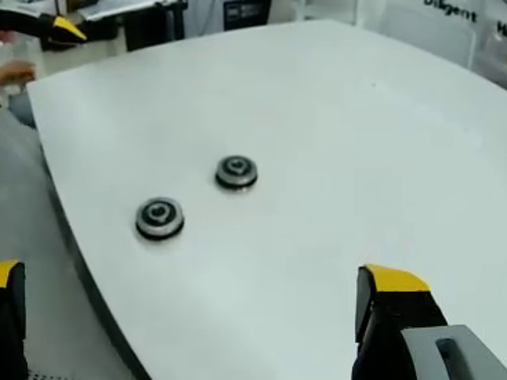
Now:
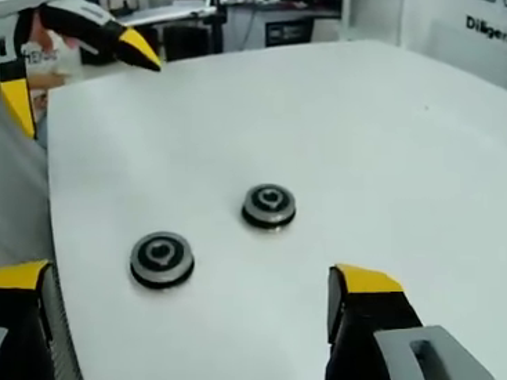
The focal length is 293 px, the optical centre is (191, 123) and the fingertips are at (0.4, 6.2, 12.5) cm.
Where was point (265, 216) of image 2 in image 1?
[234, 180]
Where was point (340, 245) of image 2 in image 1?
[305, 209]
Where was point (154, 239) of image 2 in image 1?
[153, 203]
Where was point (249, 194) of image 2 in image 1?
[220, 163]
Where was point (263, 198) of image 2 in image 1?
[231, 166]
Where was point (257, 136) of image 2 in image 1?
[222, 115]
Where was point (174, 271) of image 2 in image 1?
[169, 226]
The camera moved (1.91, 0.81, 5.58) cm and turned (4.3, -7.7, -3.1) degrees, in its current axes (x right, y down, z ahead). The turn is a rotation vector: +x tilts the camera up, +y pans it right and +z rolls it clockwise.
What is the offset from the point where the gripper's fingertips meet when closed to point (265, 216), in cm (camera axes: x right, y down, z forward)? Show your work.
Match in image 1: (234, 180)
Lens distortion: small
Without the rotation = (234, 180) rotated by (-4.3, 7.7, 3.1) degrees = (273, 209)
Shift in x = 273 − 265 = 8 px, too small to triangulate
Depth ≈ 20.8 cm
Right of the camera ≈ 5.6 cm
Down from the camera ≈ 7.0 cm
From the fingertips = (right, down, depth) − fingertips = (5.6, 7.0, 20.8) − (0.4, 6.2, 12.5) = (5.2, 0.8, 8.3) cm
Between the fingers? no
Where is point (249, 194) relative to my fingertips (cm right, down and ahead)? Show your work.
Match in image 1: (220, 163)
Lens distortion: small
Without the rotation = (220, 163) rotated by (-4.3, 7.7, 3.1) degrees = (258, 190)
Shift in x = 258 − 249 = 9 px, too small to triangulate
Depth ≈ 23.0 cm
Right of the camera ≈ 4.7 cm
Down from the camera ≈ 5.7 cm
From the fingertips = (right, down, depth) − fingertips = (4.7, 5.7, 23.0) − (0.4, 6.2, 12.5) = (4.3, -0.5, 10.5) cm
Between the fingers? no
